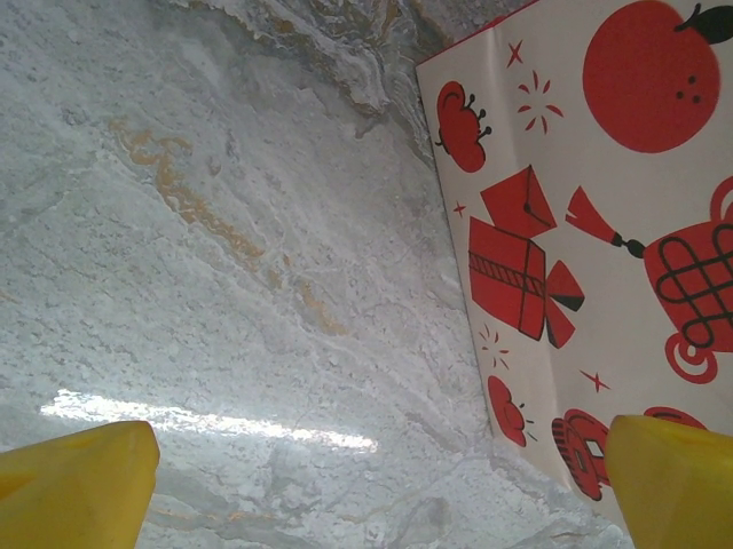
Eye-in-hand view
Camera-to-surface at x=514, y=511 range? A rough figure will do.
28cm.
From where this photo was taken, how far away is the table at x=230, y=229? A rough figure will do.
18cm.
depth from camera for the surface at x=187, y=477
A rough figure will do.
19cm.
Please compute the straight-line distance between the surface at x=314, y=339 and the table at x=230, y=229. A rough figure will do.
6cm.
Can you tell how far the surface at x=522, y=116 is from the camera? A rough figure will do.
16cm.
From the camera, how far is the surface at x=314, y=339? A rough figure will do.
20cm.
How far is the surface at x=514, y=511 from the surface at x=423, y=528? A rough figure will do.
7cm.
